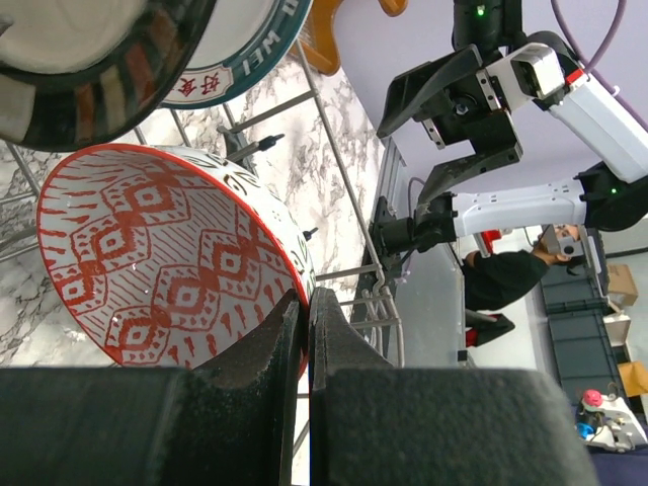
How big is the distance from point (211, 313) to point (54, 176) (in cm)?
8.6

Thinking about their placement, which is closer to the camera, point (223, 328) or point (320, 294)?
point (320, 294)

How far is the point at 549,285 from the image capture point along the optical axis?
2659mm

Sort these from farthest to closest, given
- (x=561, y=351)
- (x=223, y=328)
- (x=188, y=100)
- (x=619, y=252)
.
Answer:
1. (x=619, y=252)
2. (x=561, y=351)
3. (x=188, y=100)
4. (x=223, y=328)

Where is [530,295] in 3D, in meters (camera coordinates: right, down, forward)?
(1.379, 0.318, 2.689)

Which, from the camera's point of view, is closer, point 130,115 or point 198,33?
point 198,33

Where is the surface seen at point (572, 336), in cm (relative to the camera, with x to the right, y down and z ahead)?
(148.4, 53.5, 238.3)

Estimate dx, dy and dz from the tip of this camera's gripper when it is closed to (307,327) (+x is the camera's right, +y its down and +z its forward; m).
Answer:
(0.002, 0.002, -0.046)

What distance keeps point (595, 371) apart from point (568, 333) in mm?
265

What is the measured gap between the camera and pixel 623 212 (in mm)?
564

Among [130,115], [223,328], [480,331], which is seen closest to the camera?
[130,115]

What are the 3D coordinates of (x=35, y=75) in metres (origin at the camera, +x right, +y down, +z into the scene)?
(-0.134, -0.079, 0.180)

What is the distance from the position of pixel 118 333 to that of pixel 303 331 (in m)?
0.128

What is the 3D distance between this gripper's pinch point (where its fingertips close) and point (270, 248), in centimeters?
3.2

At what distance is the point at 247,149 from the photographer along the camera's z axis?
1.066 feet

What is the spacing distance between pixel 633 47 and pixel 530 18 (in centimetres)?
17.9

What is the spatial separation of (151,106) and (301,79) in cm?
52.6

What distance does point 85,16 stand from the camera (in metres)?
0.163

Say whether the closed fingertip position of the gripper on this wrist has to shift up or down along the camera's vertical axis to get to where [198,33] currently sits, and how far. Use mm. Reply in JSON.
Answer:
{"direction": "up", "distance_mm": 93}

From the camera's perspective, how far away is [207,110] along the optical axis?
0.428m

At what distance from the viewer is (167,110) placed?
380 millimetres

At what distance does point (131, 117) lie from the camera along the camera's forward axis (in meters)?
0.159

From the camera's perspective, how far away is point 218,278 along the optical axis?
18.7 cm

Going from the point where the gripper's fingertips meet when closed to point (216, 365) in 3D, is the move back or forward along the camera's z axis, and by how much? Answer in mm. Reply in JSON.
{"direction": "back", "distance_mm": 70}

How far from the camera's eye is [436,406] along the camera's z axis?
32 millimetres

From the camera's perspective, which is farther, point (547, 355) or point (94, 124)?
point (547, 355)

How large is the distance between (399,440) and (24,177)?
31.7 cm
